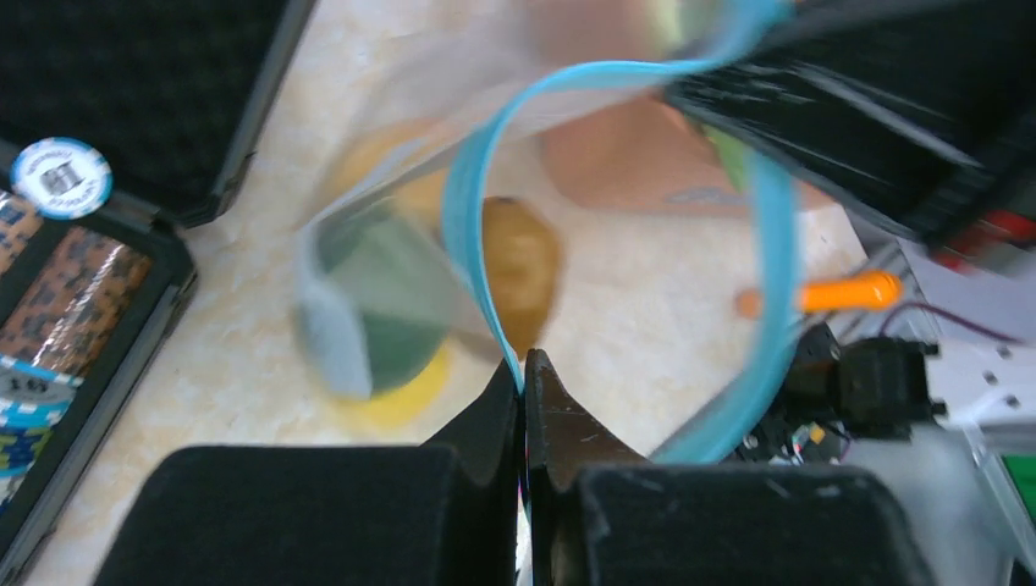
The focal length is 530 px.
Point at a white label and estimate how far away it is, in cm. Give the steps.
Pixel: (59, 170)
Edge pixels: (36, 207), (89, 147)
Size in the image = √((89 − 36)² + (207 − 147)²) = 80 px
Physical size ≈ 3.9 cm
Distance = focal length × physical size ÷ size in the image = 530 × 3.9 ÷ 80 = 25.8 cm
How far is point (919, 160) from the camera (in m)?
0.136
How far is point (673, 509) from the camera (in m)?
0.031
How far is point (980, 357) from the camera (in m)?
0.395
